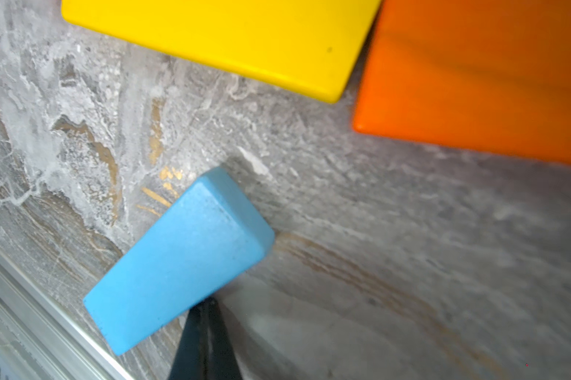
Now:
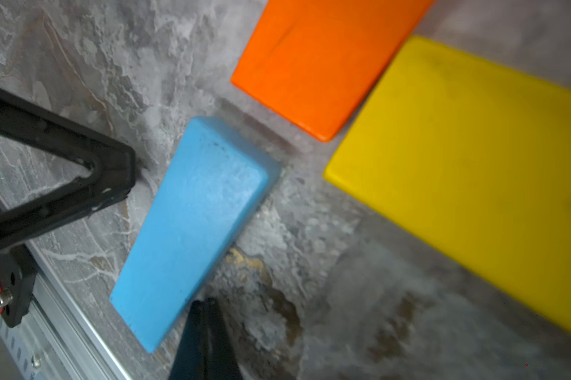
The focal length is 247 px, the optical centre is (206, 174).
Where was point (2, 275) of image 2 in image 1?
out of view
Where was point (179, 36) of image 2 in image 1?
out of view
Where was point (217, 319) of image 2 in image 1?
on the gripper
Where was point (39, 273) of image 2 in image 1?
out of view
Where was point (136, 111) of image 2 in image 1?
out of view
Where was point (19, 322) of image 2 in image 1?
out of view
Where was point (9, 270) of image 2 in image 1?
out of view
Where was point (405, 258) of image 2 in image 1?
[148, 76]
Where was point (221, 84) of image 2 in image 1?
out of view
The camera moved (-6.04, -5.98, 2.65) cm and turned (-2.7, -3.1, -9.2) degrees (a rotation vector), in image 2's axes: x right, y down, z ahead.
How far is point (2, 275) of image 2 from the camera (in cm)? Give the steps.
Match in image 1: out of view, so can't triangulate
Depth ≈ 17.7 cm
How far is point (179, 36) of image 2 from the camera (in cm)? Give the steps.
Match in image 1: out of view, so can't triangulate
Depth ≈ 8.5 cm
